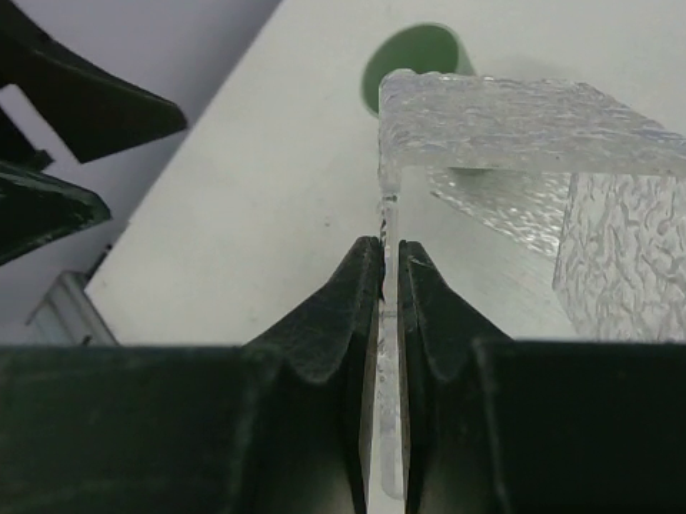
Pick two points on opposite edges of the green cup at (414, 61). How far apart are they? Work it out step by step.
Physical span: about 8.4 cm
Endpoints: (362, 83), (460, 43)
Apparent span = sqrt((460 - 362)^2 + (83 - 43)^2) = 106 px
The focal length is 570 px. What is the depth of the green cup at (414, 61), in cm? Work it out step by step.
Distance from the camera = focal length * physical span / apparent span = 570 * 8.4 / 106 = 45.2 cm
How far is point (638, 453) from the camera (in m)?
0.030
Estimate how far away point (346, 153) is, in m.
0.607
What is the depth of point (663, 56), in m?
0.469
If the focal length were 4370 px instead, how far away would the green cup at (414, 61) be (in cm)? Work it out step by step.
Distance from the camera = focal length * physical span / apparent span = 4370 * 8.4 / 106 = 346.3 cm
